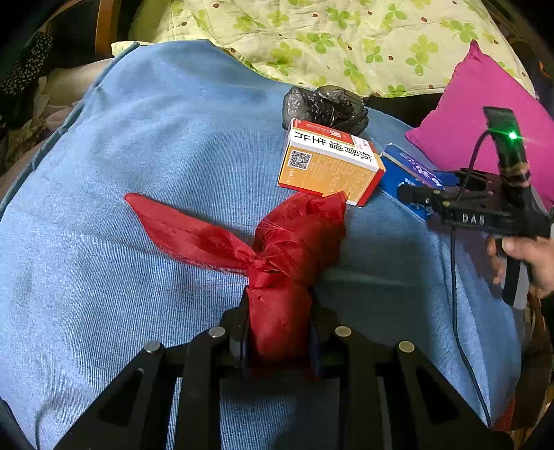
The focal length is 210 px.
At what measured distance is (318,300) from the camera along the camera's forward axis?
0.12 metres

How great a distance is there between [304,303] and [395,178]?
0.17 metres

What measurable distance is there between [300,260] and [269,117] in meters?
0.23

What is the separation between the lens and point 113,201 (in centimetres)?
12.3

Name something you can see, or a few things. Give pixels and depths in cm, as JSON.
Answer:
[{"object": "red bag", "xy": [277, 249], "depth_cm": 10.6}, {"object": "blue blanket", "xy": [139, 138], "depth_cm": 17.1}, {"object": "crumpled black plastic bag", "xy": [325, 106], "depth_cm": 19.6}]

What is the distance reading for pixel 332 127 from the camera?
20.2 centimetres

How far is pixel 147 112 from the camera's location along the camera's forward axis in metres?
0.21

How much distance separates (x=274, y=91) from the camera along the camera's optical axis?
314 mm

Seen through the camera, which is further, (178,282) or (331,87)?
(331,87)

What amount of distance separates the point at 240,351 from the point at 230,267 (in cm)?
5.6

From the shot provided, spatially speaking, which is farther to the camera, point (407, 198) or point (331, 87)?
point (331, 87)

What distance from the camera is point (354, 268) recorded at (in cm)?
14.0

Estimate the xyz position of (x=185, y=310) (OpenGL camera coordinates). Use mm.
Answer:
(-49, -39, -102)

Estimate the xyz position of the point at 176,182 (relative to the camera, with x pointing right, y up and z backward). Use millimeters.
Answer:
(-80, 44, -151)

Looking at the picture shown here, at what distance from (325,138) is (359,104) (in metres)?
0.12

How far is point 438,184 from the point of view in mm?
186

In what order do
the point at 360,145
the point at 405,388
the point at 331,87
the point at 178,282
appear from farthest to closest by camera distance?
the point at 331,87, the point at 360,145, the point at 178,282, the point at 405,388

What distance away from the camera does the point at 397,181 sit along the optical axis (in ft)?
0.62
